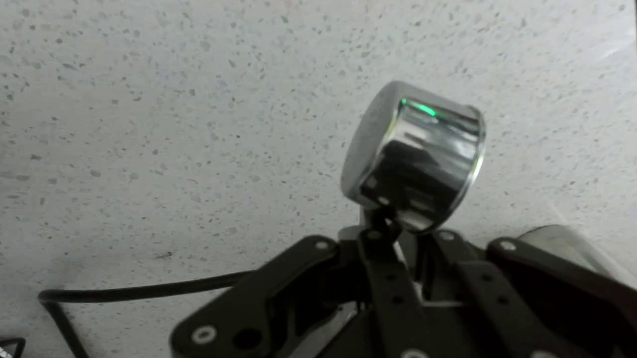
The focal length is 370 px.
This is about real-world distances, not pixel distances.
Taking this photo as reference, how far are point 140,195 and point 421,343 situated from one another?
0.19 meters

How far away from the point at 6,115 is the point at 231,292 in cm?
16.5

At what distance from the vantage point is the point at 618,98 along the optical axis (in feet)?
0.75

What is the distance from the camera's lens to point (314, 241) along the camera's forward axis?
12.1 cm

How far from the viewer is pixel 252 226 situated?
0.791 ft

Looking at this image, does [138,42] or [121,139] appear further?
[121,139]

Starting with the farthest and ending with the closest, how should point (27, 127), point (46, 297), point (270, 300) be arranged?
1. point (46, 297)
2. point (27, 127)
3. point (270, 300)

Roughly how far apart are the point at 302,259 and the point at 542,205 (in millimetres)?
237

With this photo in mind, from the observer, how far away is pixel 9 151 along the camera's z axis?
188mm

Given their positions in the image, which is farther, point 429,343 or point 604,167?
point 604,167

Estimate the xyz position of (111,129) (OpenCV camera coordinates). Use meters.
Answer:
(-0.109, -0.027, 0.190)

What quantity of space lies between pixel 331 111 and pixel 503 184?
0.457ft

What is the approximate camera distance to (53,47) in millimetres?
166

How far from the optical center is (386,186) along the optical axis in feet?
0.39

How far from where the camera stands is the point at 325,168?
22.6cm

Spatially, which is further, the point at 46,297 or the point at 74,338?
the point at 74,338

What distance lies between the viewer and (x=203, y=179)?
215mm

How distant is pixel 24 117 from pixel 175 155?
0.234ft

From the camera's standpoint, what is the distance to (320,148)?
0.713ft

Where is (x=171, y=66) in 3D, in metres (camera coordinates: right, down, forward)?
(-0.073, -0.056, 0.178)

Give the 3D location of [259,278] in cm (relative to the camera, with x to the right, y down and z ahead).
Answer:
(-1.8, 2.8, 10.3)

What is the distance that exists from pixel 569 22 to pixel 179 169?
229 millimetres

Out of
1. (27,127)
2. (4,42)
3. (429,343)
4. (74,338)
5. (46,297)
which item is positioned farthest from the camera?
(74,338)
